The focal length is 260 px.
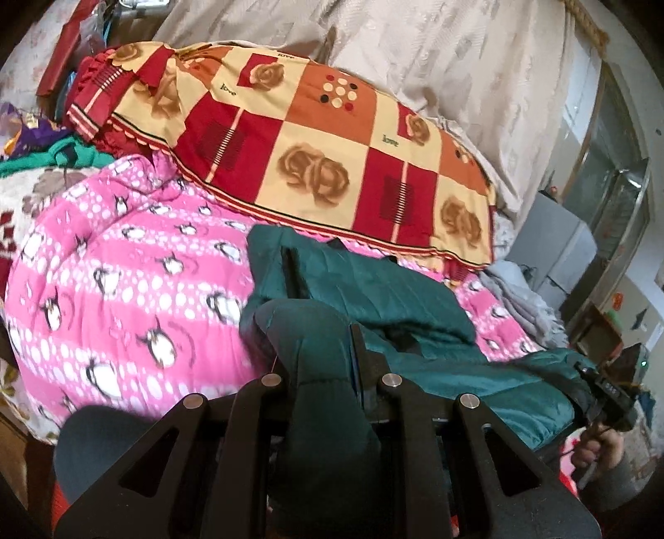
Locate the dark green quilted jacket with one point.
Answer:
[374, 290]

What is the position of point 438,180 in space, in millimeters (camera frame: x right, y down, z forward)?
(367, -306, 766)

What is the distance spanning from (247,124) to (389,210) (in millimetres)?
485

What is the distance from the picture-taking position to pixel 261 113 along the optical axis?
24.02 inches

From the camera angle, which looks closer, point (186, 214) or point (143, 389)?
point (143, 389)

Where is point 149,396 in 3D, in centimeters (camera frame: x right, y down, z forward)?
(-19.2, 13.4, 20.0)

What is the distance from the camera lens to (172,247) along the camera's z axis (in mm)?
367

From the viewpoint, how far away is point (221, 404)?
0.071 m

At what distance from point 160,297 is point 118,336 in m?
0.079

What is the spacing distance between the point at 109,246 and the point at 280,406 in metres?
0.412

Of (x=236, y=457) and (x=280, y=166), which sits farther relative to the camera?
(x=280, y=166)

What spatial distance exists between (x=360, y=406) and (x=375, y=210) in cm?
69.0

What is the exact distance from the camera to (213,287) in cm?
32.2

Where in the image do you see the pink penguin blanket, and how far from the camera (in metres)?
[125,270], 0.275 metres

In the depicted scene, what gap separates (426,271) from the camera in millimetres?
767

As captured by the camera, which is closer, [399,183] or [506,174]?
[399,183]

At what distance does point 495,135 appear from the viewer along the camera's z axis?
0.861m

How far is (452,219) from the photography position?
0.786 m

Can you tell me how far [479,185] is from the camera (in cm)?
80.7
